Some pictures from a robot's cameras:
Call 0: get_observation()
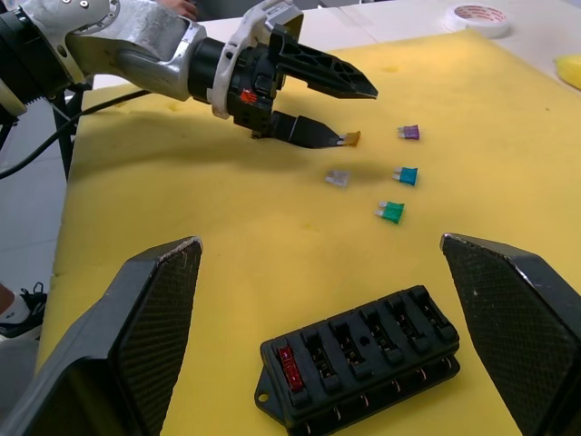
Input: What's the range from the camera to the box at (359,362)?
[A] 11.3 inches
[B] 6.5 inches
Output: [B]
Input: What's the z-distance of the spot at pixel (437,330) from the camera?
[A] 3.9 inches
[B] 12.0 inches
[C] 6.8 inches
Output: [C]
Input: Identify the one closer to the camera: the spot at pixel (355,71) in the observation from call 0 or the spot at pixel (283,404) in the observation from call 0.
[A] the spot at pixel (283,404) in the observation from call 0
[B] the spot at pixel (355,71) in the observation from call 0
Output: [A]
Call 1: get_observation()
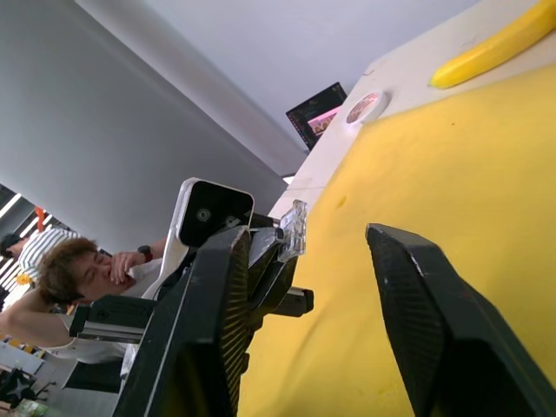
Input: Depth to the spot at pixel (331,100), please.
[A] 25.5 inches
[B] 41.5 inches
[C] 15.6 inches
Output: [B]
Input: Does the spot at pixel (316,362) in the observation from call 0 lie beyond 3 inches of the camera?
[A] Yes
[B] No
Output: [A]
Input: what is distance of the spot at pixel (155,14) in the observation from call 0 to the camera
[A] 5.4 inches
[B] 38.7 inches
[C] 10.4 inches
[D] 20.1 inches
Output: [C]
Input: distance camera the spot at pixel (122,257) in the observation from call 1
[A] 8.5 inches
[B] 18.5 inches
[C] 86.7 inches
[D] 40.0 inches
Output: [D]
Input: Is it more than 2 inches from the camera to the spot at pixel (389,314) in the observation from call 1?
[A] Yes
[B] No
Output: [A]
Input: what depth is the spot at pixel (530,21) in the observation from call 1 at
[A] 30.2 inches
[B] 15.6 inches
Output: [B]
